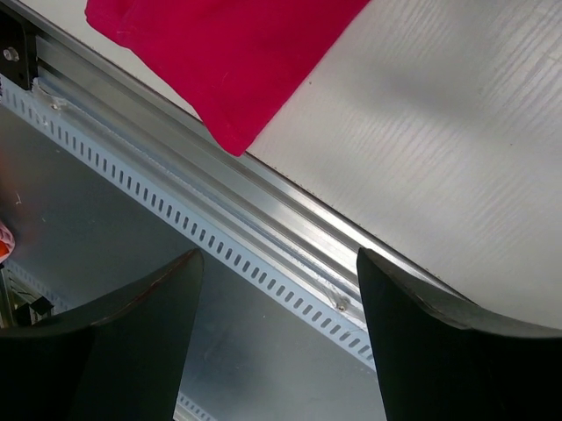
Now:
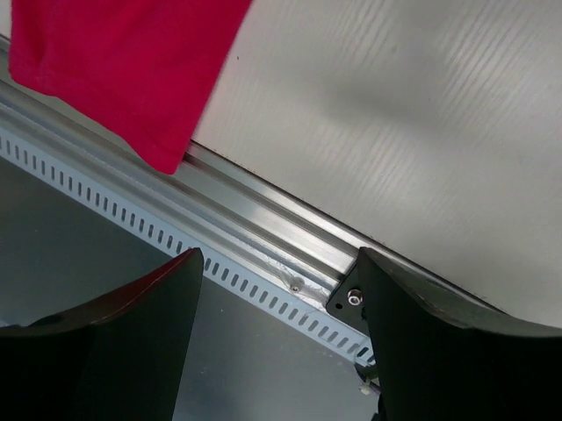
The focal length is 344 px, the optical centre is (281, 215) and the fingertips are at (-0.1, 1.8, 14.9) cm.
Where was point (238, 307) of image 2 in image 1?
[282, 316]
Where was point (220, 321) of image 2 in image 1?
[262, 326]
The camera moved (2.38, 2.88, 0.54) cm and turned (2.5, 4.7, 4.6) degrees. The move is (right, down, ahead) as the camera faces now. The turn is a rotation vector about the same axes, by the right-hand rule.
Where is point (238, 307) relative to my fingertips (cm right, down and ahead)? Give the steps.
Same point in image 1: (282, 316)
Lens distortion: small
Corrected for the turn = (282, 316) rotated by (-2.5, -4.7, -4.6) degrees = (262, 333)
Disparity in y = 333 - 307 = 26 px
Pixels from centre = 333 - 215 = 118 px
Depth = (focal length · move down - pixels from centre · move ahead) / disparity = (344 · 2.88 - 118 · 0.54) / 26 = (990.72 - 63.72) / 26 = 927 / 26 = 35.7 cm
Right of the camera = (x - centre x) · depth / focal length = (238 - 281) · 35.7 / 344 = -4.5 cm
Down from the camera = (y - centre y) · depth / focal length = (307 - 215) · 35.7 / 344 = 9.5 cm
From the fingertips = (right, down, depth) - fingertips = (-4.5, 9.5, 35.7) - (-0.1, 1.8, 14.9) = (-4.4, 7.7, 20.8) cm
Would the fingertips close on that exact spot? no
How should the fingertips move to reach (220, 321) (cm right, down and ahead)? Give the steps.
Same point in image 1: (262, 326)
Lens distortion: small
Corrected for the turn = (262, 326) rotated by (-2.5, -4.7, -4.6) degrees = (243, 346)
Disparity in y = 346 - 321 = 25 px
Pixels from centre = 346 - 215 = 131 px
Depth = (focal length · move down - pixels from centre · move ahead) / disparity = (344 · 2.88 - 131 · 0.54) / 25 = (990.72 - 70.74) / 25 = 919.98 / 25 = 36.8 cm
Right of the camera = (x - centre x) · depth / focal length = (220 - 281) · 36.8 / 344 = -6.5 cm
Down from the camera = (y - centre y) · depth / focal length = (321 - 215) · 36.8 / 344 = 11.3 cm
From the fingertips = (right, down, depth) - fingertips = (-6.5, 11.3, 36.8) - (-0.1, 1.8, 14.9) = (-6.4, 9.5, 21.9) cm
Would the fingertips close on that exact spot? no
